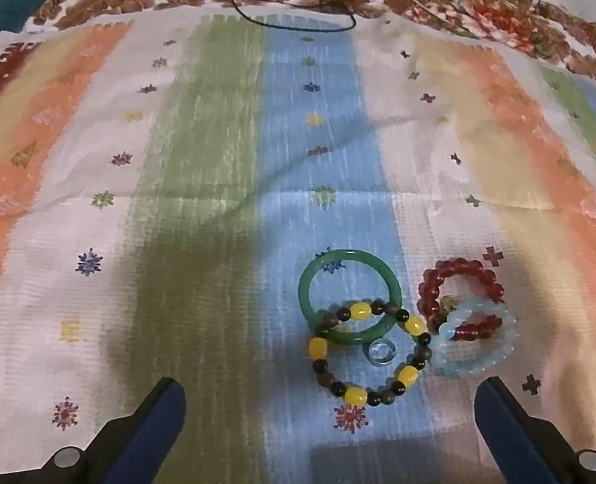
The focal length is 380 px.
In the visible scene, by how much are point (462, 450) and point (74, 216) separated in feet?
1.15

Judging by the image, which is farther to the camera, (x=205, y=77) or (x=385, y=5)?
(x=385, y=5)

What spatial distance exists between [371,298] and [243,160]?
16.9 cm

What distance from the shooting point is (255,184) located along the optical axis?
318mm

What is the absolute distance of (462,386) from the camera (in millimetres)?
229

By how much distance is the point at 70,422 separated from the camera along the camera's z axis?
187 mm

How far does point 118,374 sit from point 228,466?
91 mm

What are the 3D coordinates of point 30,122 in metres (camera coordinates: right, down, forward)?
(-0.324, -0.152, 0.353)

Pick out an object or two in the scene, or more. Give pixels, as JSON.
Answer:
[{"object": "yellow-and-dark bracelet", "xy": [369, 354]}]

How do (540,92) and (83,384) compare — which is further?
(540,92)

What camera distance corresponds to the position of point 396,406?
0.722ft

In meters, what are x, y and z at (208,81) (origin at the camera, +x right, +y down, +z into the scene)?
(-0.105, -0.187, 0.400)

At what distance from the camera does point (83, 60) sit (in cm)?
43.1

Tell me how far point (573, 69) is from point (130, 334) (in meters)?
0.94

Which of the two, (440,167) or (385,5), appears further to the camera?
(385,5)

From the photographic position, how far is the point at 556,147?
41.7 centimetres

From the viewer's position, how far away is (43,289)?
0.784 ft

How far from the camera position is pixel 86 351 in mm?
218
